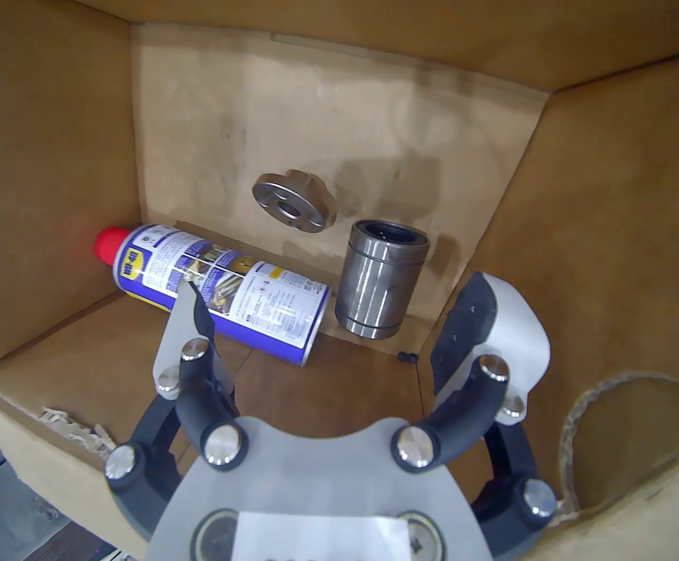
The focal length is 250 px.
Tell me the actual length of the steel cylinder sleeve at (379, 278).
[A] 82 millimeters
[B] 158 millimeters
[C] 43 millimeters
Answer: A
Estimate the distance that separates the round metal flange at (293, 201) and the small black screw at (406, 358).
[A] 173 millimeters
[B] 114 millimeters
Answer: A
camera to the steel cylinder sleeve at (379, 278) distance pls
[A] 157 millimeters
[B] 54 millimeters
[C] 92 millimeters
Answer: A
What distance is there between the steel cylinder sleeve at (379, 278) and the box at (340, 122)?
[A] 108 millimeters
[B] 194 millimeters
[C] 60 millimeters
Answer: A
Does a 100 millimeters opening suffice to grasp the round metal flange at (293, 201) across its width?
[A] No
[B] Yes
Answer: B
